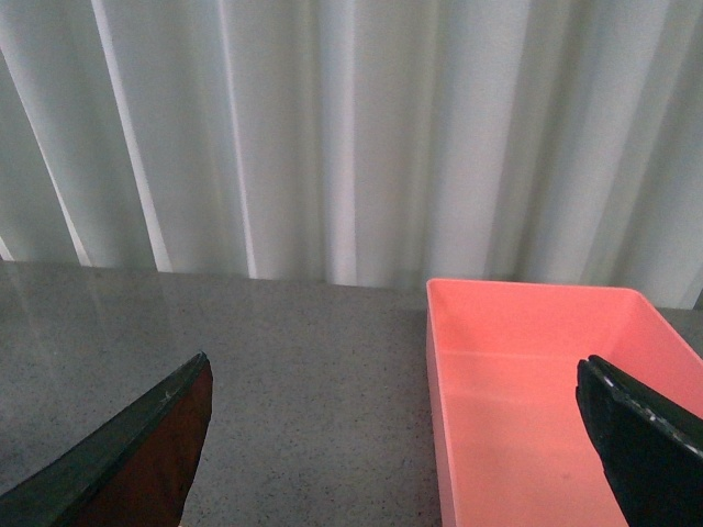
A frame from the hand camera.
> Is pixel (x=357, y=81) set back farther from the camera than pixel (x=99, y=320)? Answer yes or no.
No
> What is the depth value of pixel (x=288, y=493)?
15.3 inches
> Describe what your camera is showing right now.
An empty, open pinkish-red bin sits on a grey surface in front of a pale curtain, with two dark gripper fingers reaching in from the lower edges.
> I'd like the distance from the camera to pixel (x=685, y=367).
16.2 inches
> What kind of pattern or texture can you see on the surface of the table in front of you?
It is covered in fine dark speckles.
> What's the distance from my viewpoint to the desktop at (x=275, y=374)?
20.6 inches
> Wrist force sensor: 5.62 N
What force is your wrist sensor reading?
5.62 N
